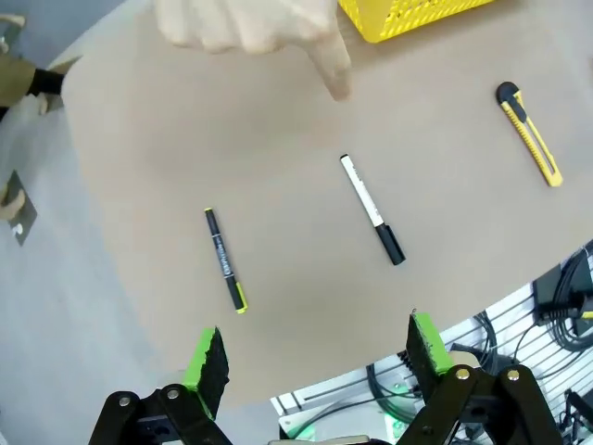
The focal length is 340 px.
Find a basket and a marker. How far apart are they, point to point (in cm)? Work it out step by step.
Basket: at (380, 19), depth ≈ 27.7 cm
Marker: at (384, 231), depth ≈ 36.7 cm
Gap in the image plane ≈ 20.8 cm
Depth gap = 36.7 − 27.7 = 9.0 cm
Total distance = √(gap in the image plane² + depth gap²) = √(20.8² + 9.0²) = 22.7 cm
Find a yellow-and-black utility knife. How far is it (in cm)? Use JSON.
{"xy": [510, 97], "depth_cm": 32.8}
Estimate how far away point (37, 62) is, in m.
1.46
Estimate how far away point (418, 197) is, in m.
0.37
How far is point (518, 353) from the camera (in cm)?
48.8
